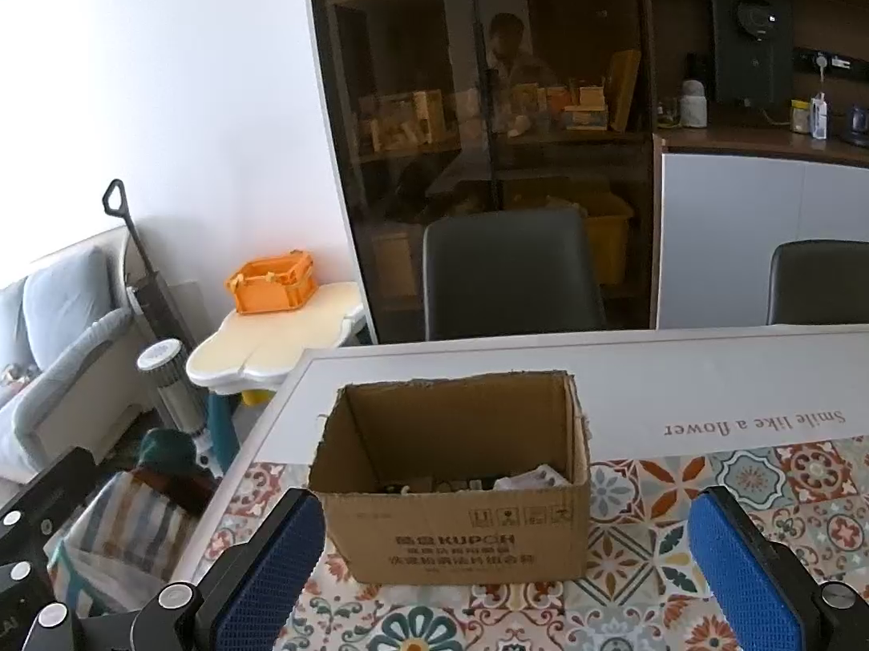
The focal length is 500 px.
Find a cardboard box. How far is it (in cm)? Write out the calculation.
Position in the image: (389, 434)
Edge pixels: (444, 380), (453, 583)
Size in the image = √((453 - 444)² + (583 - 380)²) = 203 px
True size ≈ 20.0 cm
Depth = focal length · true size / size in the image = 500 · 20.0 / 203 = 49.3 cm
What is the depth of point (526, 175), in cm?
131.2
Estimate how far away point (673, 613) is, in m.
0.397
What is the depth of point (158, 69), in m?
1.329
